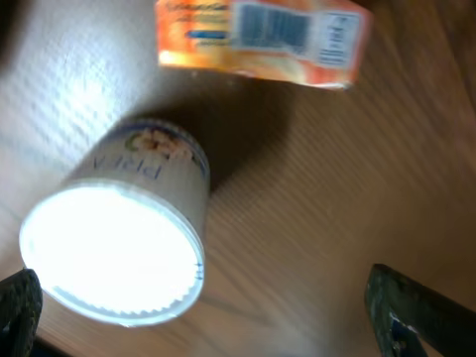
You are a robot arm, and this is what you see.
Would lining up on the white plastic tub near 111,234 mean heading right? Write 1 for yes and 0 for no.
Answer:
0
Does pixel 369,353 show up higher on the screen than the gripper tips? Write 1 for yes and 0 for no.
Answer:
0
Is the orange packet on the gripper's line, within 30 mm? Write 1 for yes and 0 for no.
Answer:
0
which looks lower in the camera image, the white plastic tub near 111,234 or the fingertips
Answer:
the fingertips
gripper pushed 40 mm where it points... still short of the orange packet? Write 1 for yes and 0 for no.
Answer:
1
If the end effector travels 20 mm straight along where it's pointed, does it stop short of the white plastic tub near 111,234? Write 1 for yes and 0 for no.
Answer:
1
